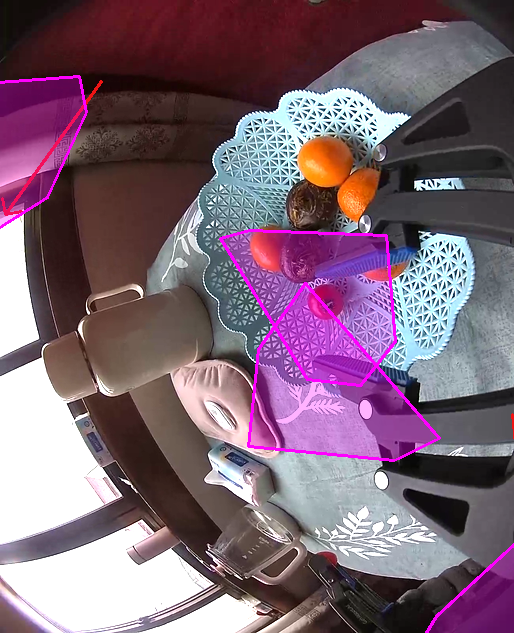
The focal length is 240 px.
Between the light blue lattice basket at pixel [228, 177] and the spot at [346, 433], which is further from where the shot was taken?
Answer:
The spot at [346, 433].
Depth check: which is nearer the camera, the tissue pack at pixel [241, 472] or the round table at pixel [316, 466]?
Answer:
The round table.
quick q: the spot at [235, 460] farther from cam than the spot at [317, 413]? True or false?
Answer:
True.
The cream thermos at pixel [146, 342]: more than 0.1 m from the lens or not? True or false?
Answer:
True.
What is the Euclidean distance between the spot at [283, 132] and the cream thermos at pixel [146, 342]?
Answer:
0.283 m.
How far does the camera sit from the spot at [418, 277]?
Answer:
0.137 m.
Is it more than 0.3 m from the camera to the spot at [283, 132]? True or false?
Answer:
False.
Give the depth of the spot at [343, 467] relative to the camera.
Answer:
0.253 m.
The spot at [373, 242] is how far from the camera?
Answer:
0.077 m.
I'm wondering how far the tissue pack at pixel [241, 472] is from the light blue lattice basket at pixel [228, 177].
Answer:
0.436 m.
